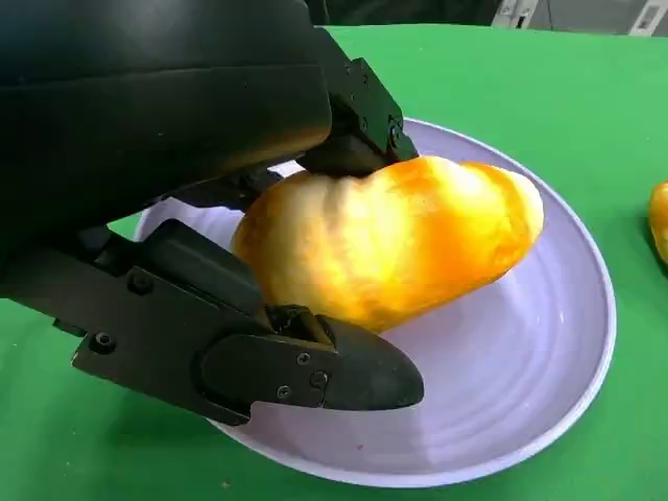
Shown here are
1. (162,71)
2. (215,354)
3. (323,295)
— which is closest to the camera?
(162,71)

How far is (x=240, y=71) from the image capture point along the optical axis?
7.0cm

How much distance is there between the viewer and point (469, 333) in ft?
0.57

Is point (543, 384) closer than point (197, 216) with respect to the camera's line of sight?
Yes

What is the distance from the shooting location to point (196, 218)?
0.19m

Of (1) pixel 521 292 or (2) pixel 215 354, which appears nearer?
(2) pixel 215 354

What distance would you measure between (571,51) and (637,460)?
411 millimetres

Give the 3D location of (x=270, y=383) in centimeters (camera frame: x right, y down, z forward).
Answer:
(-1.5, 2.9, 8.9)

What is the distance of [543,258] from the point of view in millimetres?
198

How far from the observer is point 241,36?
7.1 cm

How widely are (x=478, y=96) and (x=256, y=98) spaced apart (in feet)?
0.99

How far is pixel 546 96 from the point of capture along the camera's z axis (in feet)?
1.11

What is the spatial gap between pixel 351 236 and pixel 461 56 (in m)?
0.33

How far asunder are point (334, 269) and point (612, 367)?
0.13m

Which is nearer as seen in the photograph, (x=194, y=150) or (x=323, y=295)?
(x=194, y=150)

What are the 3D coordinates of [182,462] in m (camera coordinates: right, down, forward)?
(-0.051, 0.069, 0.133)

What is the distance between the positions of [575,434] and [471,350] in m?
0.05

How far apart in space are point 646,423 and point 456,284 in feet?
0.34

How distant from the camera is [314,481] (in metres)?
0.13

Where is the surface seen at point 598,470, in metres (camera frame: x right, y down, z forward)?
(0.090, 0.076, 0.141)

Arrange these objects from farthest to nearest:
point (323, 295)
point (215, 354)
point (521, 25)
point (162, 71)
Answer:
point (521, 25), point (323, 295), point (215, 354), point (162, 71)

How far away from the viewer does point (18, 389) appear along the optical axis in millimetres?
145

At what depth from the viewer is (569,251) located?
7.52 inches
